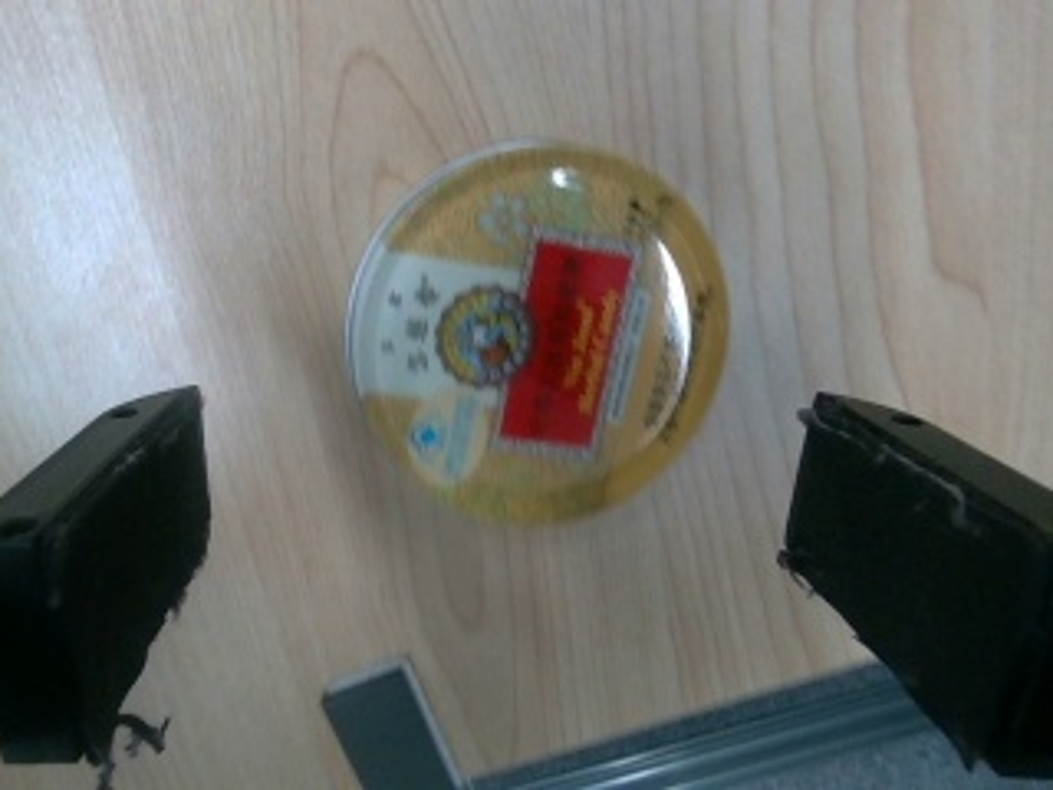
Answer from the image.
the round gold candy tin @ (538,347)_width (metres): 0.069
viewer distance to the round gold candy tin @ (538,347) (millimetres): 128
